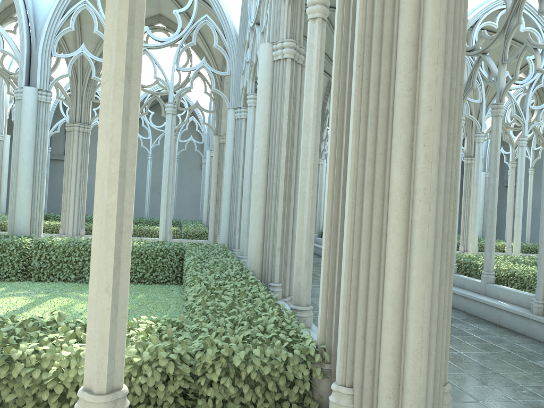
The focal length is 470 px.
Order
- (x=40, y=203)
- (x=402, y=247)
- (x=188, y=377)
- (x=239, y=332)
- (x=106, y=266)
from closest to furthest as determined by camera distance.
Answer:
(x=106, y=266)
(x=402, y=247)
(x=188, y=377)
(x=239, y=332)
(x=40, y=203)

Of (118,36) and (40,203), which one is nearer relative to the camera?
(118,36)

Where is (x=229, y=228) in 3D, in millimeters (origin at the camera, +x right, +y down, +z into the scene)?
(-984, 575, 10972)

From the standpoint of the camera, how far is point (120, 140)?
2.45 metres

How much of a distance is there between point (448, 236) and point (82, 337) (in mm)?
2365

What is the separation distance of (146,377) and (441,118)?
7.57 feet

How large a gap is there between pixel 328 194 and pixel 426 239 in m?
0.82

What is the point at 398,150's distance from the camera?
8.60 ft

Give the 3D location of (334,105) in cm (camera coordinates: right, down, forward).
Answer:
(42, -66, 317)

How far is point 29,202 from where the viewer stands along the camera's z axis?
1004cm

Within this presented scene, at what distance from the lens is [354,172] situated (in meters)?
2.75

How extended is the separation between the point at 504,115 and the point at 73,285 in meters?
20.0

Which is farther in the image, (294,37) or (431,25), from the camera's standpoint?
(294,37)

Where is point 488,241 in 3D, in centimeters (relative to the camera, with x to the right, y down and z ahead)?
(418, 72, 909)

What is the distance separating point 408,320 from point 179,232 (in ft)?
44.9

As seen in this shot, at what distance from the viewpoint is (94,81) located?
1489 centimetres

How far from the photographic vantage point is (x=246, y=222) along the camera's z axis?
30.9 feet

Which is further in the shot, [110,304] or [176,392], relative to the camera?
[176,392]

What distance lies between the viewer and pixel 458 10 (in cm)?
277

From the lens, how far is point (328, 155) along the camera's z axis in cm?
320

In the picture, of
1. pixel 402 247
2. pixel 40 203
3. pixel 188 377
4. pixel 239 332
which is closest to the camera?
pixel 402 247

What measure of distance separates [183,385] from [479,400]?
330 cm

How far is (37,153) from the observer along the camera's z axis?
33.5 feet
